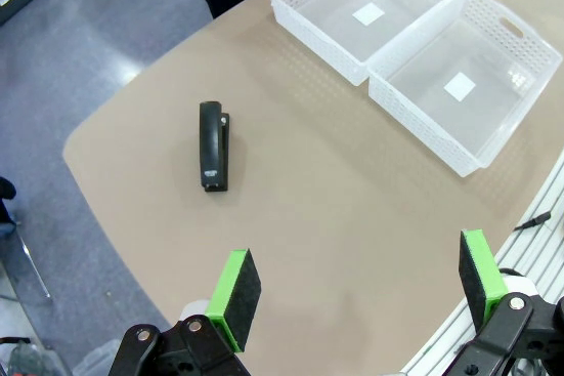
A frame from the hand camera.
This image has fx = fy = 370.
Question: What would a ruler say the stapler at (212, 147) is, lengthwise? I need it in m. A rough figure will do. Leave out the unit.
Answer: 0.12

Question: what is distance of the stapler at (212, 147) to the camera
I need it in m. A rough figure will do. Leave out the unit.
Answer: 0.47

